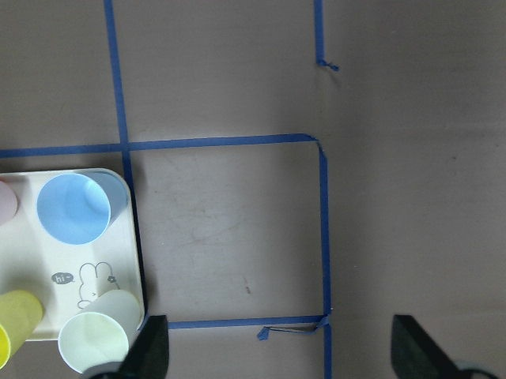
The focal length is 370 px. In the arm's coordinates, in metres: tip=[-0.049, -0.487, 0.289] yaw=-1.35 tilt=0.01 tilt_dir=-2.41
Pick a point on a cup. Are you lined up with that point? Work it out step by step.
Cup: pixel (96, 337)
Going straight down, the gripper lands at: (265, 207)
Gap right in the picture ~ -0.215 m
Gap up in the picture ~ -0.156 m
Picture right, in the arm's axes = (cos(yaw), sin(yaw)) = (cos(-1.35), sin(-1.35)) = (0.219, -0.976)
Picture up, in the arm's axes = (-sin(yaw), cos(yaw)) = (0.976, 0.219)
Move = gap right * picture right + gap up * picture up = -0.215 * (0.219, -0.976) + (-0.156) * (0.976, 0.219) = (-0.199, 0.176) m
Goal = tip + move = (-0.049, -0.487) + (-0.199, 0.176) = (-0.248, -0.311) m
Distance to move = sqrt((-0.199)**2 + 0.176**2) = 0.266 m
Lined up (within 0.02 m)? 0.266 >= 0.02, so no
